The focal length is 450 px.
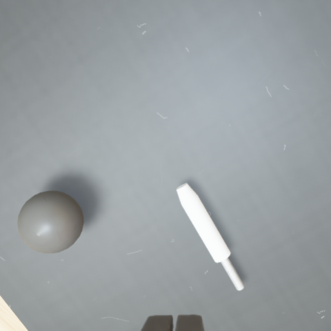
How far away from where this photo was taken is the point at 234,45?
18.1 centimetres

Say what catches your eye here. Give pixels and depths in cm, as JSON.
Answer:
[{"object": "ball", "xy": [50, 222], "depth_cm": 18.4}, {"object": "plug", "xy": [207, 232], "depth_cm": 19.5}]

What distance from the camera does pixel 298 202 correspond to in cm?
19.4

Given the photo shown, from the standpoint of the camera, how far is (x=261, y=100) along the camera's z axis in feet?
0.608

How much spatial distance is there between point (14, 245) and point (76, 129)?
65 millimetres

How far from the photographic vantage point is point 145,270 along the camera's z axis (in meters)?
0.212

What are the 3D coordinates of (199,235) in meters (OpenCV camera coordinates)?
(0.016, 0.032, 0.204)

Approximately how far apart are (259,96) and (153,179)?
59 mm

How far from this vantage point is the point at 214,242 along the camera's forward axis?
0.641ft

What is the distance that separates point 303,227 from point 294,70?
6.9 cm

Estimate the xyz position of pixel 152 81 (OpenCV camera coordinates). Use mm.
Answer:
(-5, -35, 190)

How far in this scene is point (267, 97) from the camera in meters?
0.185

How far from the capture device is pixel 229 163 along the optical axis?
19.4 centimetres

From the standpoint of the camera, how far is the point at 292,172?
0.627 feet
